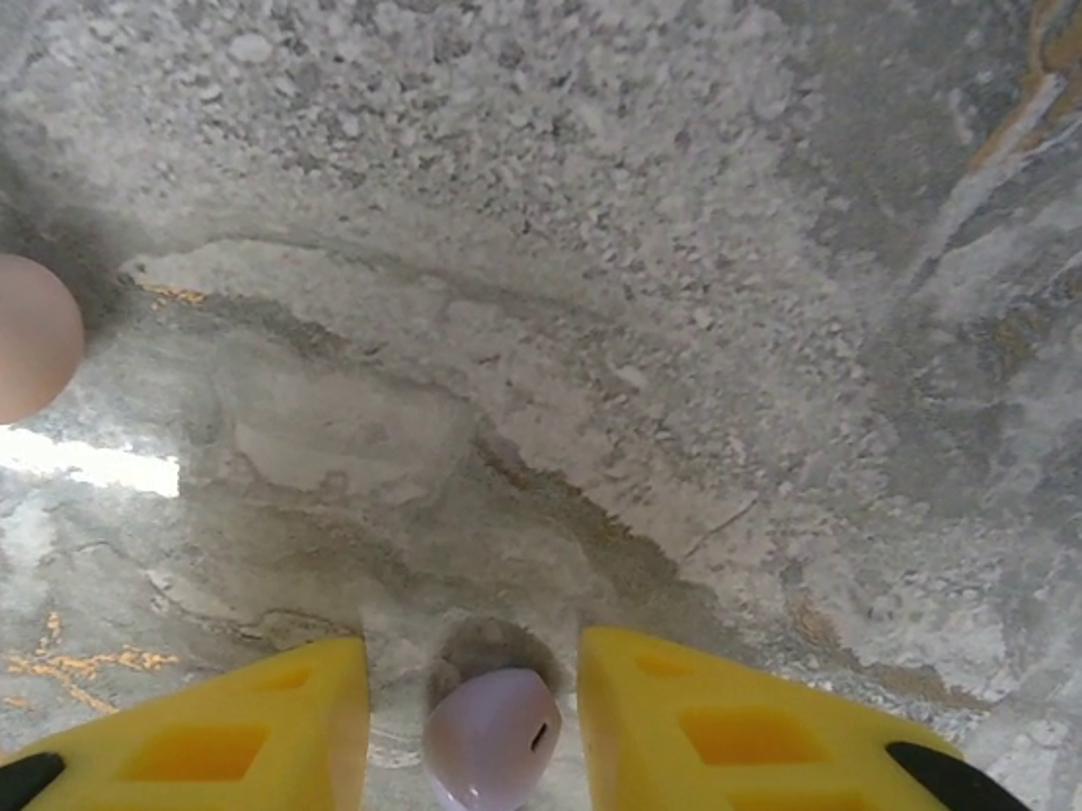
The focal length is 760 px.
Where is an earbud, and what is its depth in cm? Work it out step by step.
Pixel: (490, 737)
Opposite edges: (426, 730), (540, 774)
Size in pixels = sqrt((540 - 426)^2 + (774 - 730)^2) = 122 px
Actual size ≈ 1.5 cm
Distance = focal length * actual size / size in pixels = 760 * 1.5 / 122 = 9.3 cm
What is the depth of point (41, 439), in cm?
8.0
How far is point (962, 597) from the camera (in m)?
0.094
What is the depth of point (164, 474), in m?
0.082
